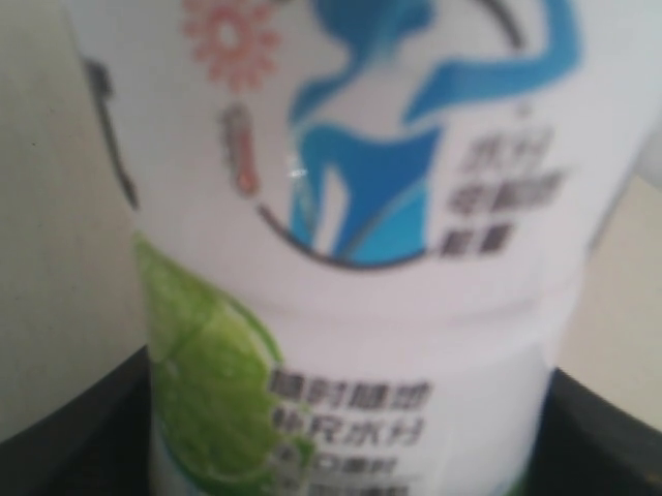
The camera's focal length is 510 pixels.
what depth is the surface at (x=100, y=245) at
Reply in plain English.
It's 17.1 cm away.
Range to the surface at (x=65, y=366)? Reply in plain English.
It's roughly 14.0 cm from the lens.
Give the depth of the surface at (x=619, y=259) relative to the camera. Reply in plain English.
It's roughly 24.7 cm from the lens.
Depth reading at the surface at (x=88, y=169)? Reply in plain English.
About 19.4 cm.
So how far away from us is the surface at (x=120, y=222) in this picture? Reply in plain English.
Looks like 18.0 cm.
What's the camera's distance to the surface at (x=611, y=340)? Reply in plain English.
It's 20.5 cm away.
Compute the norm of the vector from the surface at (x=611, y=340) to the surface at (x=65, y=366). Reply in plain English.
roughly 19.6 cm
